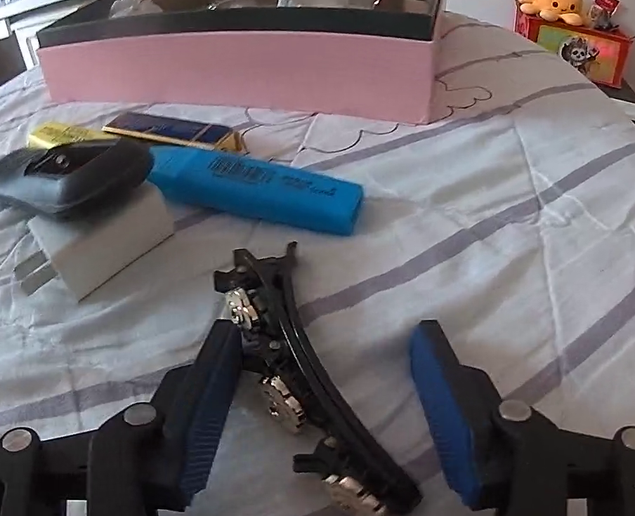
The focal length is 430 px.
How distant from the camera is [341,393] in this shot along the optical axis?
0.10 m

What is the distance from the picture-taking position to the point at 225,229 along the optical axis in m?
0.16

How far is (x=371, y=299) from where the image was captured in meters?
0.13

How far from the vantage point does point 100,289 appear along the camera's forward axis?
0.14 m

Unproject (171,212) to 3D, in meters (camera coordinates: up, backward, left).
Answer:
(0.018, -0.172, 0.061)

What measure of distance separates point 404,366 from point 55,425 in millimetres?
104

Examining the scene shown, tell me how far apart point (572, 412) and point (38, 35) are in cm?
37.2

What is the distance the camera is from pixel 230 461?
0.10m

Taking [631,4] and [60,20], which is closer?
[60,20]

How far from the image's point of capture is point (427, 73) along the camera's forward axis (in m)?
0.19

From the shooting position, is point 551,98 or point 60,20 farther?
point 60,20

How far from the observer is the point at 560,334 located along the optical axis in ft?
0.39

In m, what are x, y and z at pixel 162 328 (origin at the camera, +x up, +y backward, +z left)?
(-0.023, -0.131, 0.049)

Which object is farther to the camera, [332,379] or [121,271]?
[121,271]

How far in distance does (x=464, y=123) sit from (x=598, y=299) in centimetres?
12.0

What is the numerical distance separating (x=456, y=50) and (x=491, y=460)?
29.9 cm

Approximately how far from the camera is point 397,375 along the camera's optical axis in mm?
115

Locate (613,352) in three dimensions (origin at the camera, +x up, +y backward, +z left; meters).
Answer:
(-0.031, -0.110, -0.092)

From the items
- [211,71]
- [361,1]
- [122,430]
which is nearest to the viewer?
[122,430]

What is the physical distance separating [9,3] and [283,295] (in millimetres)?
1369

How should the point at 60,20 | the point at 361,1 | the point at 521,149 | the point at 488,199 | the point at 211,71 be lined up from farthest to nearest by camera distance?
the point at 361,1 > the point at 60,20 > the point at 211,71 > the point at 521,149 > the point at 488,199

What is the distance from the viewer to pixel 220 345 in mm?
102

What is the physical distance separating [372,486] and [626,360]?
8.8cm
